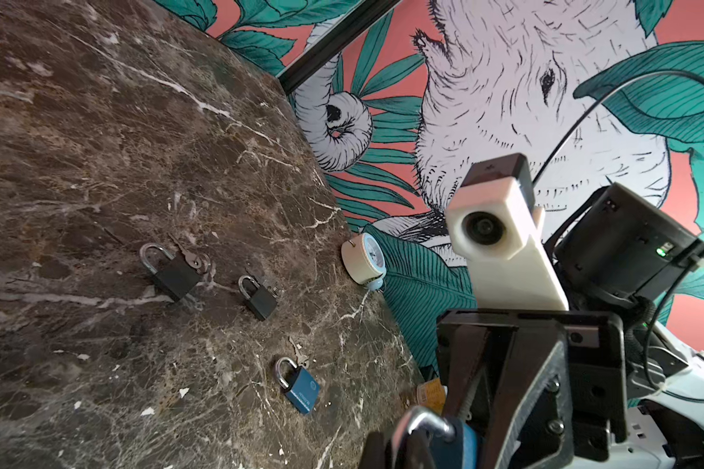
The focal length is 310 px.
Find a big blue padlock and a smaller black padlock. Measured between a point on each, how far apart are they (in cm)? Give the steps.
Big blue padlock: pixel (299, 388), depth ≈ 35.0 cm
Smaller black padlock: pixel (262, 300), depth ≈ 35.8 cm
Gap in the image plane ≈ 10.1 cm
Depth gap = 35.8 − 35.0 = 0.8 cm
Total distance = √(gap in the image plane² + depth gap²) = √(10.1² + 0.8²) = 10.1 cm
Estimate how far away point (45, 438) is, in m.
0.181
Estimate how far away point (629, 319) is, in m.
0.224
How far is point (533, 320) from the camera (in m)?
0.169
